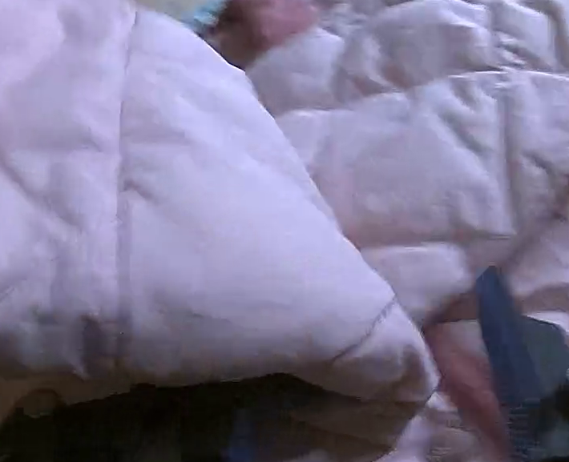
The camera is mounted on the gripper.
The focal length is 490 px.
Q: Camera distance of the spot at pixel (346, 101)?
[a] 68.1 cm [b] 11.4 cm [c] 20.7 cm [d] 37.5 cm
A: [c]
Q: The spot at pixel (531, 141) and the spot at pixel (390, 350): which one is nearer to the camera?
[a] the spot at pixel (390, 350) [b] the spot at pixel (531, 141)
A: [a]
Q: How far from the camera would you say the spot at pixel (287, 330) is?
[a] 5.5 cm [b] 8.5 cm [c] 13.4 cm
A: [b]
